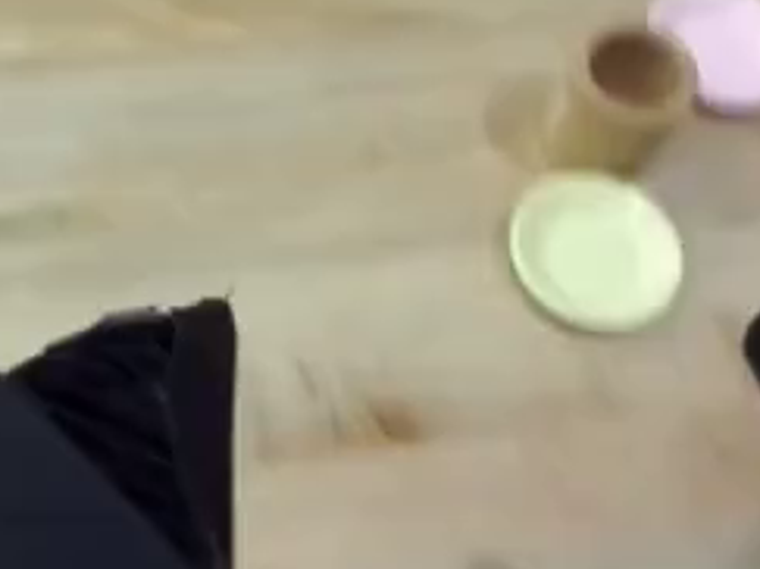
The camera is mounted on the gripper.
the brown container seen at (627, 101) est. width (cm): 5.3
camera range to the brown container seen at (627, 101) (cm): 54.0
